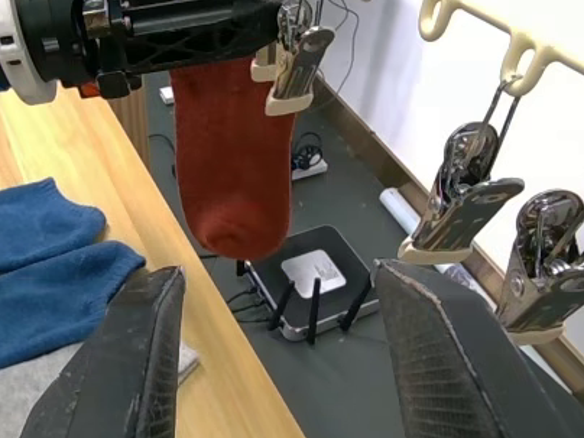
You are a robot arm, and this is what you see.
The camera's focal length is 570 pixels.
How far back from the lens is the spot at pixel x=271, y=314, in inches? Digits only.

49.1

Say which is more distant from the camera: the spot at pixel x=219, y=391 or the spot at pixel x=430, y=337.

spot at pixel x=219, y=391

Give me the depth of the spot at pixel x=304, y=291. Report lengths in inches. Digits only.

50.7

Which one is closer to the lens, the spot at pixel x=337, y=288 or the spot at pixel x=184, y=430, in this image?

spot at pixel x=184, y=430

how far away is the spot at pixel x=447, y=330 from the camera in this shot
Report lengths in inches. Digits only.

2.9

